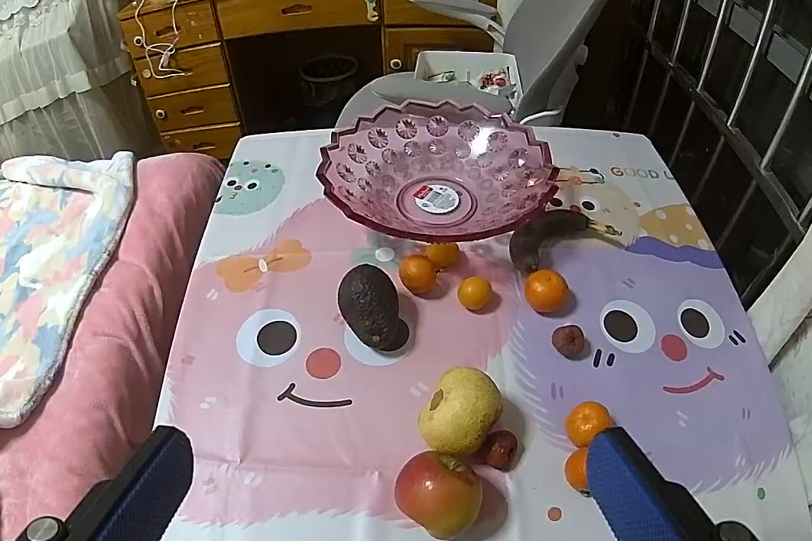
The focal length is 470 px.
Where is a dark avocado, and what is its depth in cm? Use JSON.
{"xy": [368, 299], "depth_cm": 43.3}
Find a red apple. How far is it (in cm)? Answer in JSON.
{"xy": [435, 488], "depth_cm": 31.6}
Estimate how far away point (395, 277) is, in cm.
51.2
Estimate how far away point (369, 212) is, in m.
0.529
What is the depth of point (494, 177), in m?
0.579
